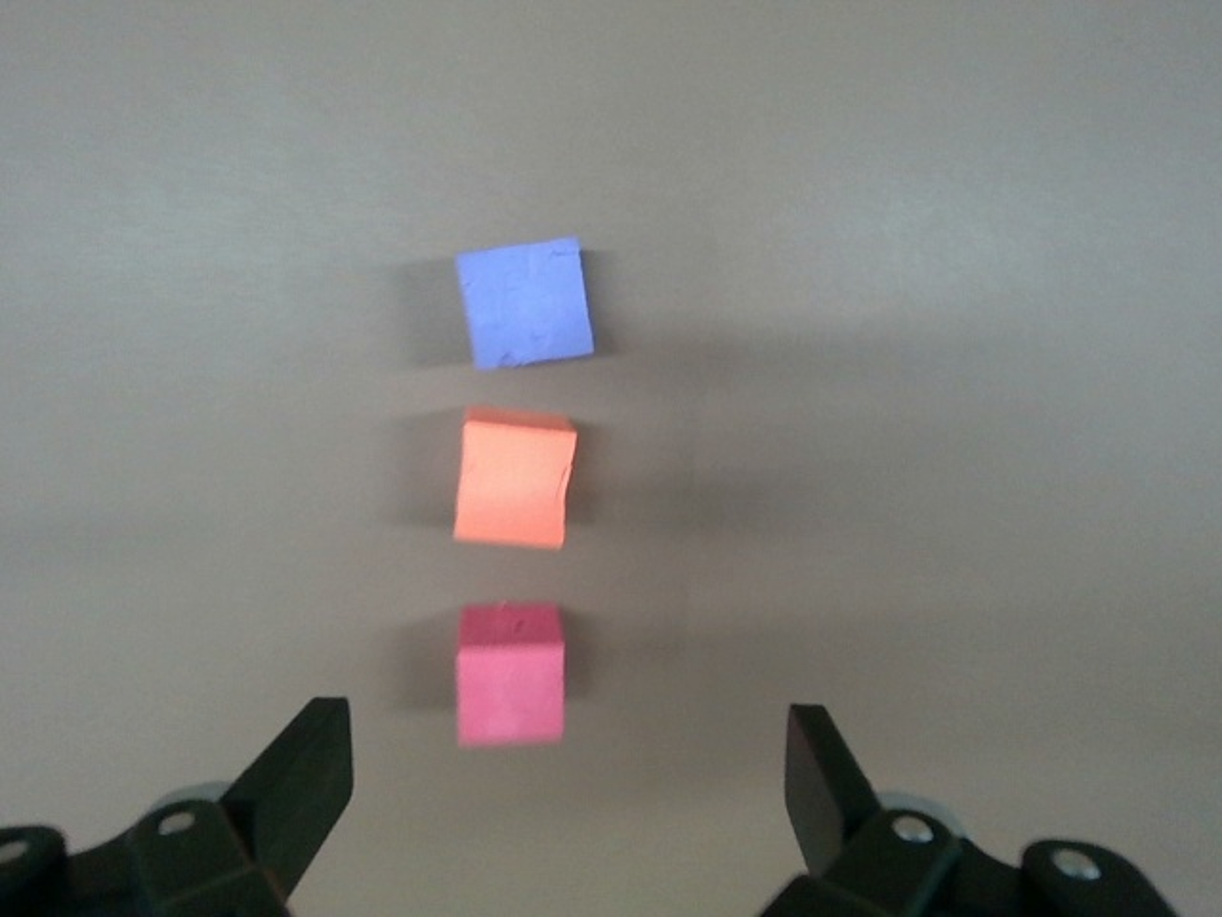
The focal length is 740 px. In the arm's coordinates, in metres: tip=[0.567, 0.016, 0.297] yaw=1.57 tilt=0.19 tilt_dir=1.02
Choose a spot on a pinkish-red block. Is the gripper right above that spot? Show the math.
Pinkish-red block: pixel (510, 644)
Going straight down, the gripper lands at: (524, 498)
Offset right in the picture ≈ -0.011 m
Offset up in the picture ≈ -0.086 m
Picture right, in the arm's axes = (cos(yaw), sin(yaw)) = (cos(1.57), sin(1.57)) = (0.001, 1.000)
Picture up, in the arm's axes = (-sin(yaw), cos(yaw)) = (-1.000, 0.001)
Move = offset right × picture right + offset up × picture up = -0.011 × (0.001, 1.000) + (-0.086) × (-1.000, 0.001) = (0.086, -0.011) m
Goal = tip + move = (0.567, 0.016) + (0.086, -0.011) = (0.653, 0.005) m
Distance to move = √(0.086² + (-0.011)²) = 0.087 m
Lined up (within 0.02 m)? 0.087 ≥ 0.02, so no
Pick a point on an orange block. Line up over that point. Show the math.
Orange block: pixel (516, 449)
Going straight down, the gripper lands at: (524, 498)
Offset right in the picture ≈ -0.003 m
Offset up in the picture ≈ 0.027 m
Picture right, in the arm's axes = (cos(yaw), sin(yaw)) = (cos(1.57), sin(1.57)) = (0.001, 1.000)
Picture up, in the arm's axes = (-sin(yaw), cos(yaw)) = (-1.000, 0.001)
Move = offset right × picture right + offset up × picture up = -0.003 × (0.001, 1.000) + 0.027 × (-1.000, 0.001) = (-0.027, -0.003) m
Goal = tip + move = (0.567, 0.016) + (-0.027, -0.003) = (0.540, 0.013) m
Distance to move = √((-0.027)² + (-0.003)²) = 0.027 m
Lined up already (within 0.02 m)? 0.027 ≥ 0.02, so no
